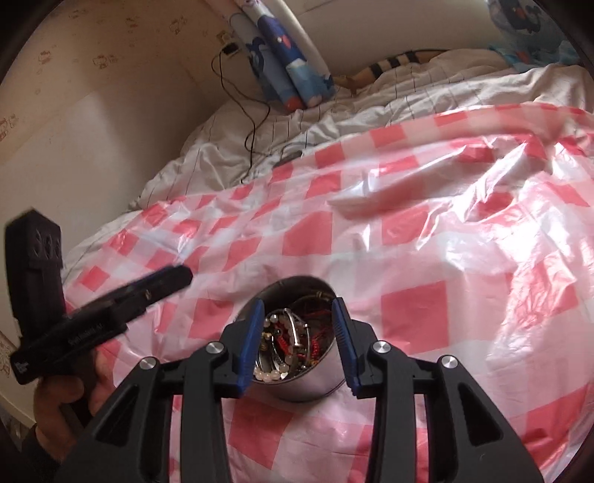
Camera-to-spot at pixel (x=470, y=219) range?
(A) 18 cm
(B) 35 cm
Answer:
A
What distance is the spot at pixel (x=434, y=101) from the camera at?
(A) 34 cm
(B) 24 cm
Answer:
A
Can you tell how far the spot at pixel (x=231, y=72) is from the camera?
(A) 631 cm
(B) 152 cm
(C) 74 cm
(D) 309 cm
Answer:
C
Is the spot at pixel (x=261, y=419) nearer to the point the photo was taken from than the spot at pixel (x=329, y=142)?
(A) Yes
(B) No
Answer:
A
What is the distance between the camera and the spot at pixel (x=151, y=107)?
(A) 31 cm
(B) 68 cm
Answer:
B
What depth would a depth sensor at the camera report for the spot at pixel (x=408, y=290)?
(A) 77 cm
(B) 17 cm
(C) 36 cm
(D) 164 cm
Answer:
B
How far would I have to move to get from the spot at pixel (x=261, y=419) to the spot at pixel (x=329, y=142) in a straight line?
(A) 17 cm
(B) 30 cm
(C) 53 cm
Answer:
C
